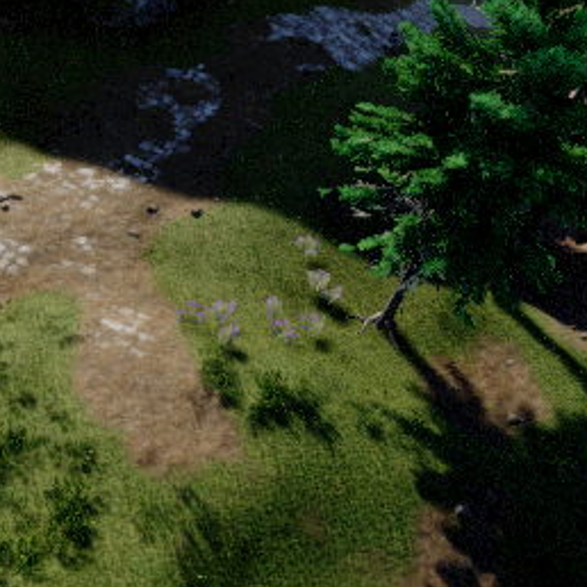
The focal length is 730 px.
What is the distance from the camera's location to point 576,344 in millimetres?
18133

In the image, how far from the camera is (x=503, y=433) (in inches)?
617

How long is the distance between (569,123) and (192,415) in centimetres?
871

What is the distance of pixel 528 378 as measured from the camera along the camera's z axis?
1701 centimetres

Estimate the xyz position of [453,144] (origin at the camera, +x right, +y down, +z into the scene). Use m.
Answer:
(2.85, -2.55, 12.66)

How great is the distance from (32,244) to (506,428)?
11.7m

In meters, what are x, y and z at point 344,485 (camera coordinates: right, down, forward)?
(1.03, 3.73, 13.72)

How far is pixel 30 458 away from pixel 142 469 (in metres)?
1.84

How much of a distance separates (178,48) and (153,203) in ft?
20.6

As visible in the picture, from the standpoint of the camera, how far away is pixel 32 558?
10.8 meters

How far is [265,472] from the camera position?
44.1 ft

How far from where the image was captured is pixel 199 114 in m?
21.6

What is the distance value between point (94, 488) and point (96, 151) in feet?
35.8

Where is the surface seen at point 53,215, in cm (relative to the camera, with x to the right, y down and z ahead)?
(-575, -183, 1855)

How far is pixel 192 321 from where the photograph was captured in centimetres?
1625

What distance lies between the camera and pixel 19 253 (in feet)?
57.2

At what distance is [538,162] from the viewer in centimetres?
1302

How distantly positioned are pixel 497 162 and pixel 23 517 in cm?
952
